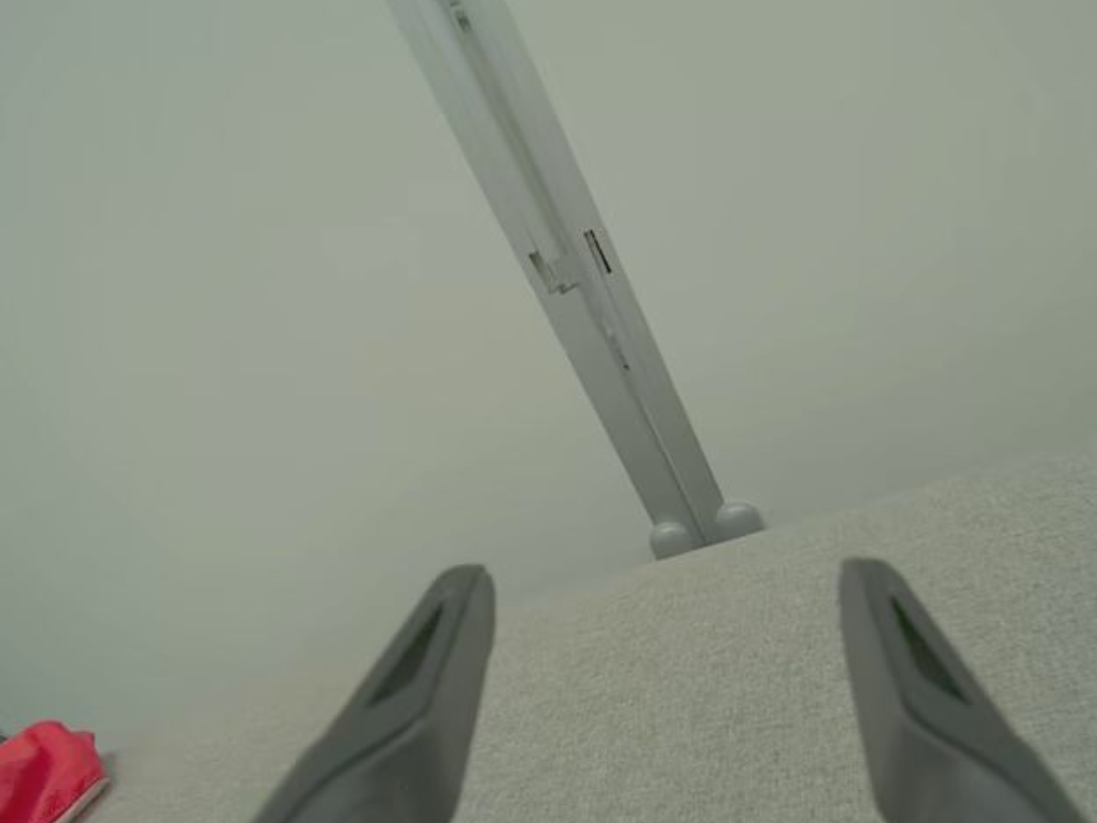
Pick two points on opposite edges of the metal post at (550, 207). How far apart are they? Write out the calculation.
Actual size ~ 7.3 cm
Edges: (505, 229), (588, 189)
Size in the image = sqrt((588 - 505)**2 + (229 - 189)**2) = 92 px
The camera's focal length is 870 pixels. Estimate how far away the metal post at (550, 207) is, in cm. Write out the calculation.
Distance = focal length * actual size / size in the image = 870 * 7.3 / 92 = 69.0 cm
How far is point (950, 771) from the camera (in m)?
0.080
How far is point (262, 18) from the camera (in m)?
0.638
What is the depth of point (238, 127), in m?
0.684
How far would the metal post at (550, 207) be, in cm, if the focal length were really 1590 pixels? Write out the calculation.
Distance = focal length * actual size / size in the image = 1590 * 7.3 / 92 = 126.2 cm
